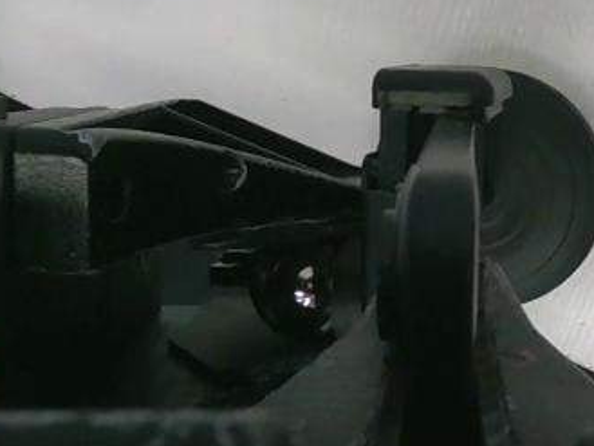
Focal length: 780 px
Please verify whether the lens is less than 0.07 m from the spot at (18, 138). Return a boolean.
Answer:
False
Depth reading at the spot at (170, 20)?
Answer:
0.439 m.
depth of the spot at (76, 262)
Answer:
0.123 m.
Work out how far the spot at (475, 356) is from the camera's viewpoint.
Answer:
0.101 m.
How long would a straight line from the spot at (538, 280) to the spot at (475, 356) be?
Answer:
0.258 m.
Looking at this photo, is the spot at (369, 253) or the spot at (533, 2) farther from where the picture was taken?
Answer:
The spot at (533, 2).
